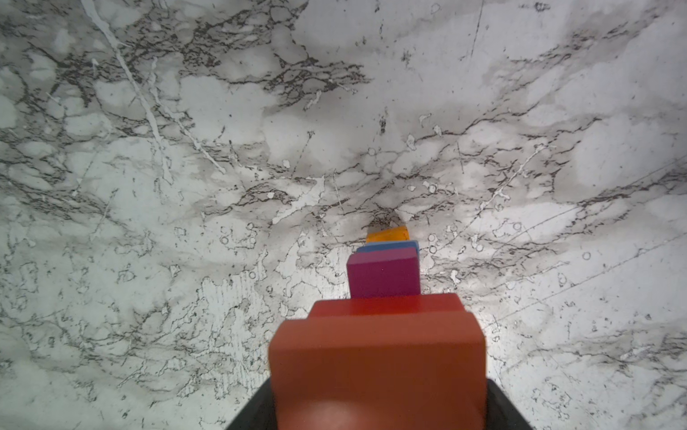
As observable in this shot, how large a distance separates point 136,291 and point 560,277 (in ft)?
1.037

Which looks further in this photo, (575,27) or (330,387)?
(575,27)

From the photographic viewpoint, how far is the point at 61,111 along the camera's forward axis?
0.232 meters

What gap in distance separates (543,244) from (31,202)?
1.214ft

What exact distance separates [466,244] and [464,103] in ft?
0.293

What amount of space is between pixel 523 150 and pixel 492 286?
0.297 feet

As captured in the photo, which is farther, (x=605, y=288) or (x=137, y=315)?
(x=137, y=315)

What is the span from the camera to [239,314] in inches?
9.47

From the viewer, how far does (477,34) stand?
182mm

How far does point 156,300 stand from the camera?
0.249 metres

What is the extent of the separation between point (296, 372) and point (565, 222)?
201mm

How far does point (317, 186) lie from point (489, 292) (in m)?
0.143

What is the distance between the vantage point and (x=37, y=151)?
0.240 meters

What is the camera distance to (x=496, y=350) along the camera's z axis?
0.704ft

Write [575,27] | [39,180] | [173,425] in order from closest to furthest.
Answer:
[575,27] → [39,180] → [173,425]

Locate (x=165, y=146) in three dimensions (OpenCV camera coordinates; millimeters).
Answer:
(-121, -44, 226)

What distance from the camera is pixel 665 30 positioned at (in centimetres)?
16.4

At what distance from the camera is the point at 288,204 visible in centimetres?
21.9

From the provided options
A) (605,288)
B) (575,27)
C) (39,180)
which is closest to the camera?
(575,27)

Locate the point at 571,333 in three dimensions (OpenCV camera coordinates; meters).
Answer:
(0.170, 0.082, 0.204)

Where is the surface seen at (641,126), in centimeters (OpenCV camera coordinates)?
(19.3, -5.4, 17.4)

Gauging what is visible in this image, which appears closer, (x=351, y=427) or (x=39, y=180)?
(x=351, y=427)

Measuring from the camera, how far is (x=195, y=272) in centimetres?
23.9
